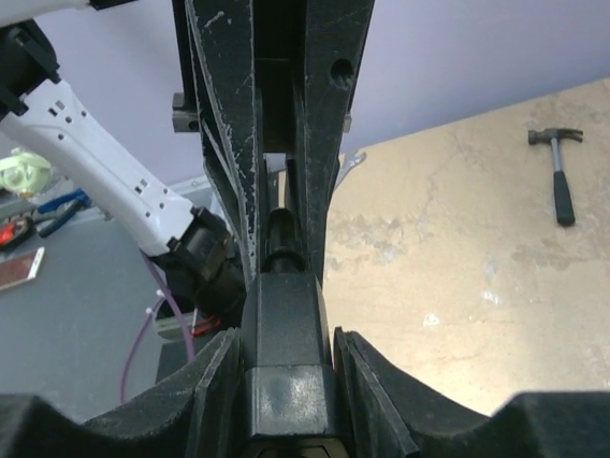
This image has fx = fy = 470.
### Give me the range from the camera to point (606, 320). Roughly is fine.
Roughly 18 in.

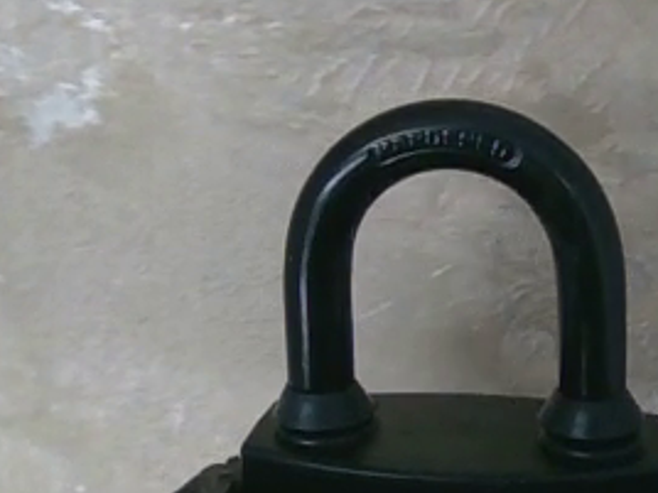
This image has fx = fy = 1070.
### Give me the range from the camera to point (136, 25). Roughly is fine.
Roughly 7 in.

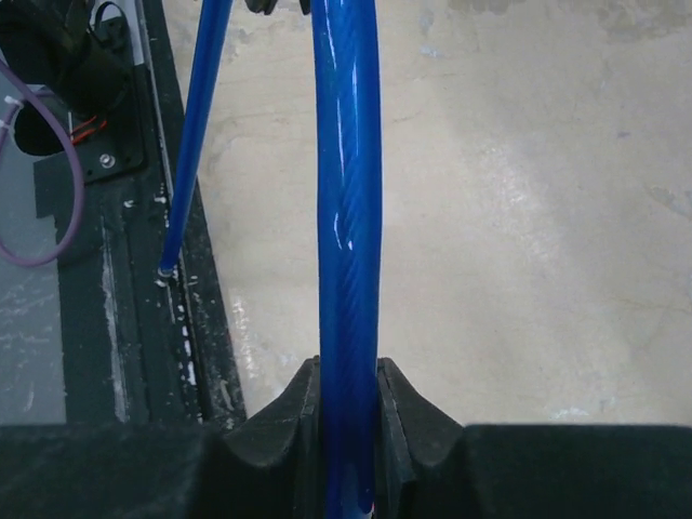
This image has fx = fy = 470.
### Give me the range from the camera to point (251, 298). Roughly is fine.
Roughly 16 in.

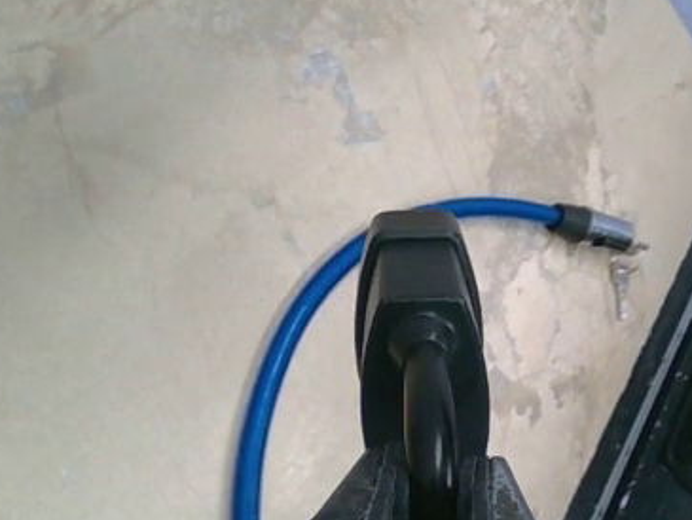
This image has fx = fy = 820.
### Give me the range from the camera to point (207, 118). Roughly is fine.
Roughly 16 in.

